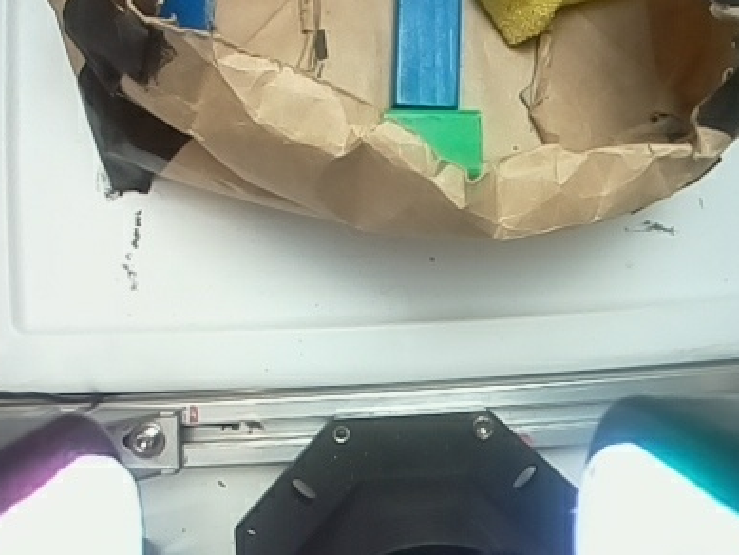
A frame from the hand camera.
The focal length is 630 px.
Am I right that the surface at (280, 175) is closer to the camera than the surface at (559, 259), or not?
Yep.
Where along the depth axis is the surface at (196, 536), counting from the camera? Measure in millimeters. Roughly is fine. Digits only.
279
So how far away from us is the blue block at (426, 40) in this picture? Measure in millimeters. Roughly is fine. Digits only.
269
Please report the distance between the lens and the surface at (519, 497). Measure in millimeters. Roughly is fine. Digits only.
263
